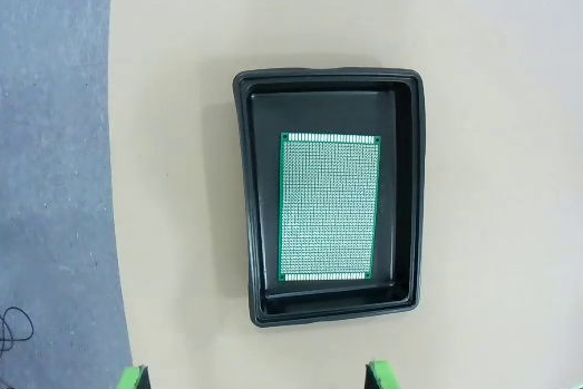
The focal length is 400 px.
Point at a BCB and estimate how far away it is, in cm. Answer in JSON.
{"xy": [330, 205], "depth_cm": 31.5}
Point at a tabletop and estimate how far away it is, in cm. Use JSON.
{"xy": [525, 344], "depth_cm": 37.5}
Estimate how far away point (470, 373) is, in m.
0.379
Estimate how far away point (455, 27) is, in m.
0.276
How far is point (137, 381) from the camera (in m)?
0.129
